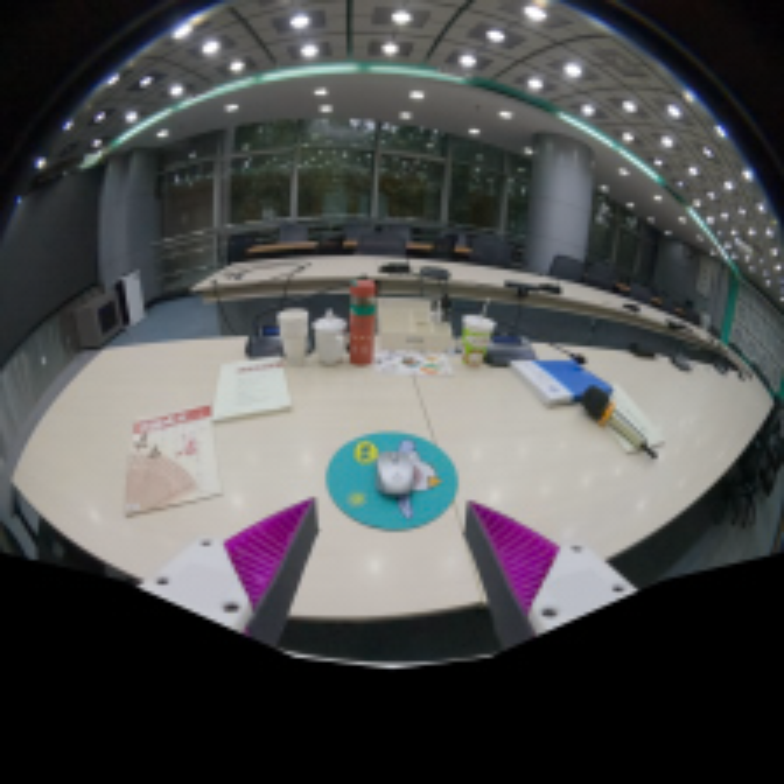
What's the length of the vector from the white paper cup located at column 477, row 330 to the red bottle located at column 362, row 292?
About 32.3cm.
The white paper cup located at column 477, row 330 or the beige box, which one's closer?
The white paper cup.
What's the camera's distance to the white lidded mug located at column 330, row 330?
About 75.4cm.
